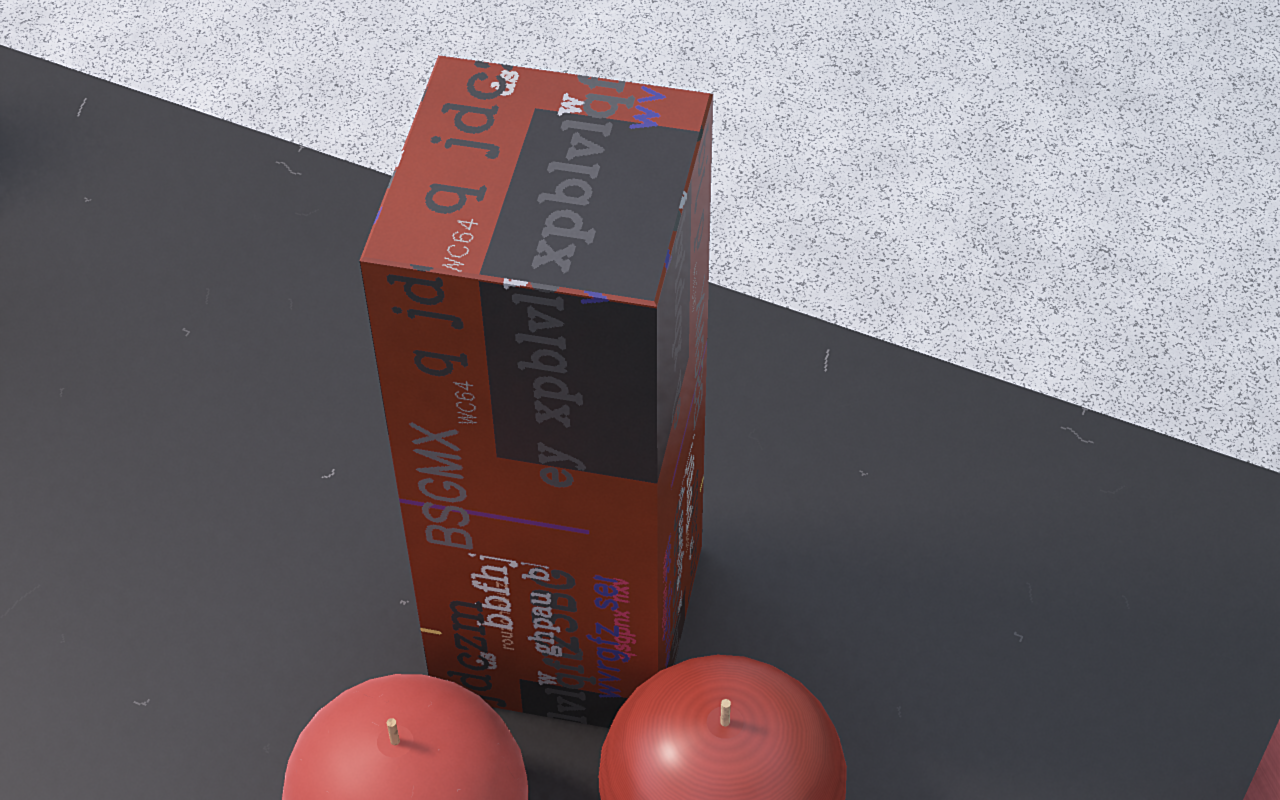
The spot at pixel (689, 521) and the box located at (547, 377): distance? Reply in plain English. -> Straight-line distance, the spot at pixel (689, 521) to the box located at (547, 377): 0.132 meters.
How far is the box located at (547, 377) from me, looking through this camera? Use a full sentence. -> Measured from the camera, the box located at (547, 377) is 0.522 meters away.
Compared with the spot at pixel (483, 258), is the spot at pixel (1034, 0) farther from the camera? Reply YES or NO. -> YES
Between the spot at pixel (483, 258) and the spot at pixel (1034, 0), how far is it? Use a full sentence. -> The spot at pixel (483, 258) lies at a distance from the spot at pixel (1034, 0) of about 1.378 meters.
